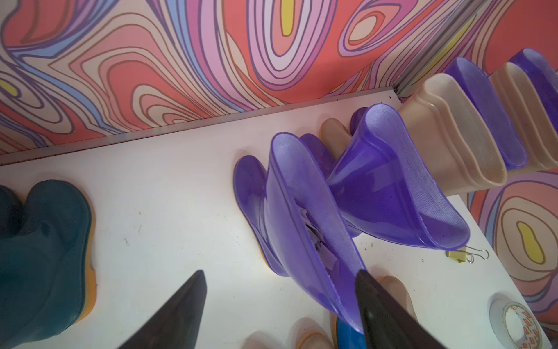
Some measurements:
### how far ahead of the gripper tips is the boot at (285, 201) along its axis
Approx. 3.4 in.

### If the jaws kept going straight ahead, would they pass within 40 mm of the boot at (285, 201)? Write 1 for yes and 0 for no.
1

